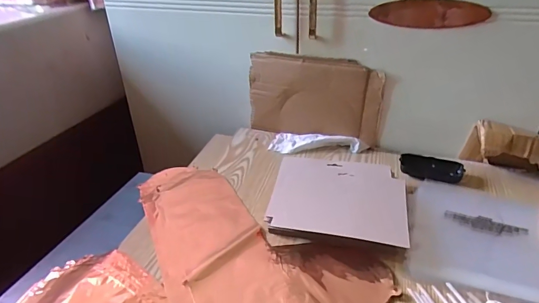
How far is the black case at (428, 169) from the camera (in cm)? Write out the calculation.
Endpoints: (399, 161), (464, 172)
Physical size ≈ 12.3 cm
Size in pixels = √((464 − 399)² + (172 − 161)²) = 66 px
Focal length ≈ 380 px
Distance from the camera = focal length × physical size ÷ size in pixels = 380 × 12.3 ÷ 66 = 70.8 cm
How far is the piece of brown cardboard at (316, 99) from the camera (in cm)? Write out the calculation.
Endpoints: (249, 87), (381, 105)
Physical size ≈ 27.9 cm
Size in pixels = √((381 − 249)² + (105 − 87)²) = 133 px
Distance from the camera = focal length × physical size ÷ size in pixels = 380 × 27.9 ÷ 133 = 79.7 cm
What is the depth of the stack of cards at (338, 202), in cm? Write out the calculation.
Endpoints: (273, 190), (407, 209)
Physical size ≈ 21.8 cm
Size in pixels = √((407 − 273)² + (209 − 190)²) = 135 px
Distance from the camera = focal length × physical size ÷ size in pixels = 380 × 21.8 ÷ 135 = 61.4 cm
